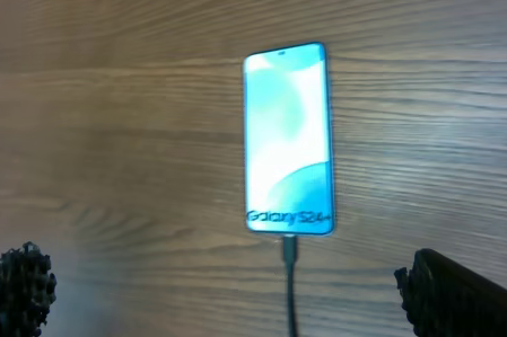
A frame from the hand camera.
1. Depth of the phone at [287, 111] from the viewer?
a. 0.545 m b. 0.315 m
b. 0.315 m
2. lateral offset of the phone at [287, 111] from the gripper fingers?
a. right: 0.044 m b. left: 0.044 m
a. right: 0.044 m
